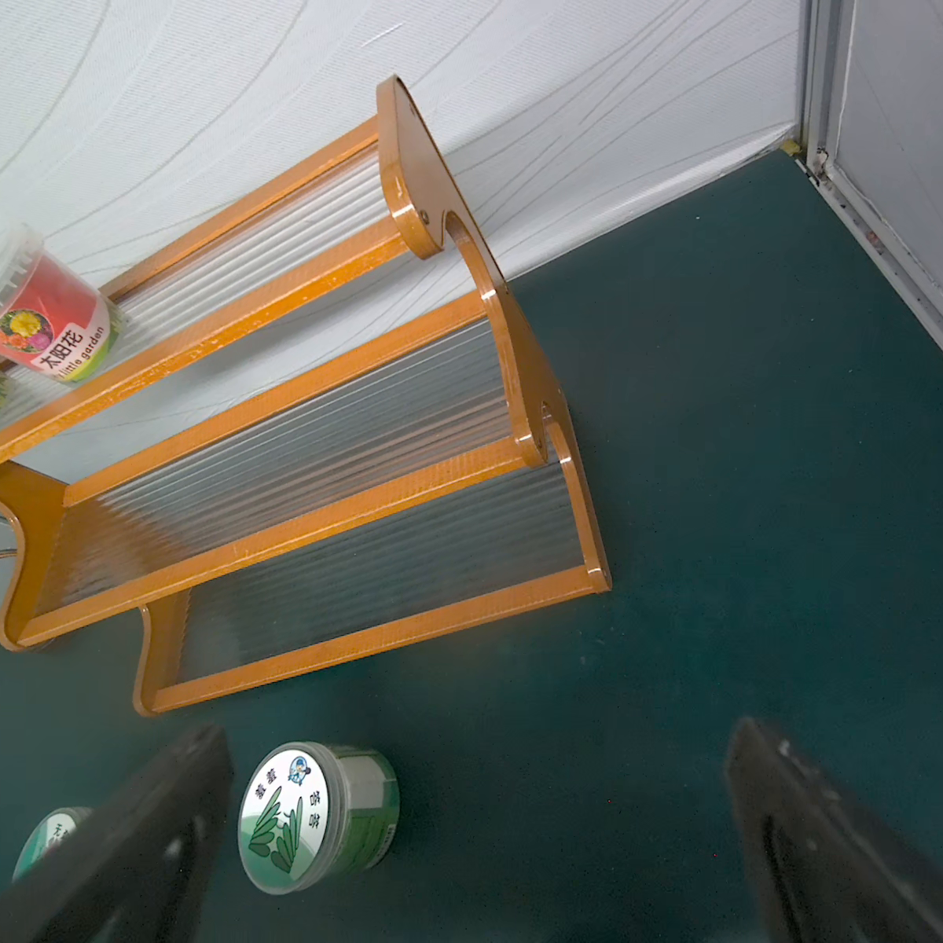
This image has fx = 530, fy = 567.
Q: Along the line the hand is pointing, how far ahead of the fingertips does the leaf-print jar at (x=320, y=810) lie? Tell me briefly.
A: 0.159 m in the pointing direction.
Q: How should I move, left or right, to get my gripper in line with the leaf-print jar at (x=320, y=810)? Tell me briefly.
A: The answer is left.
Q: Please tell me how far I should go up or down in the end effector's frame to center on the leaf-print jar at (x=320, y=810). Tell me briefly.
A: Around 0.274 m down, I think.
